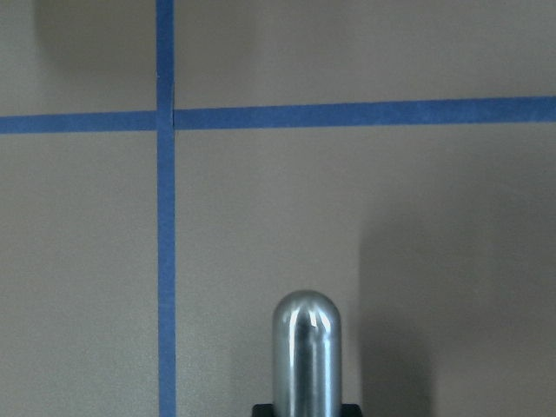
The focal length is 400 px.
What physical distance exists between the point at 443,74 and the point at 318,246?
8.8 cm

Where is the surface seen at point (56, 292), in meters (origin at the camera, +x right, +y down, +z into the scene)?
(-0.123, 0.045, 0.224)

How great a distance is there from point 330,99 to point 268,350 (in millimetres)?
117

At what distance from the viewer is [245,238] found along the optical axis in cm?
19.0

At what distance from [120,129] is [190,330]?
108 millimetres

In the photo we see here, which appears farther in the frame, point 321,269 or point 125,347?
point 125,347

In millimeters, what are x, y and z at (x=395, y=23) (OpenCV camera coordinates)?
(48, -77, 166)

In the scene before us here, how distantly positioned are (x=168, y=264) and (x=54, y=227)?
73 mm

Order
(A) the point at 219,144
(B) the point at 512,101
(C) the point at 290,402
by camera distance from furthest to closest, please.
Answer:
(A) the point at 219,144, (B) the point at 512,101, (C) the point at 290,402

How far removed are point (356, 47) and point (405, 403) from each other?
154 millimetres

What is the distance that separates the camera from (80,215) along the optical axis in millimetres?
216

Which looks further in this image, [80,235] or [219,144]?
[80,235]

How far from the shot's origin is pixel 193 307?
0.654 ft

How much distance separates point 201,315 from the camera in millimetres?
198

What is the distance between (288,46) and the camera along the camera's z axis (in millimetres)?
179

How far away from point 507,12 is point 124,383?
0.809 feet

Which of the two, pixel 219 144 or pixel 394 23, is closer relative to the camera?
pixel 394 23

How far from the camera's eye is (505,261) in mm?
160

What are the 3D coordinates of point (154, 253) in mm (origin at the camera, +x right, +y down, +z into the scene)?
(-63, 21, 204)

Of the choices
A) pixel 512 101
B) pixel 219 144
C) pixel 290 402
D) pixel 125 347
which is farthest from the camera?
pixel 125 347

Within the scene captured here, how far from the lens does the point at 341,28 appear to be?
0.17m

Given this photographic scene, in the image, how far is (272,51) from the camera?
0.594 ft

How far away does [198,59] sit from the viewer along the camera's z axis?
0.627 feet
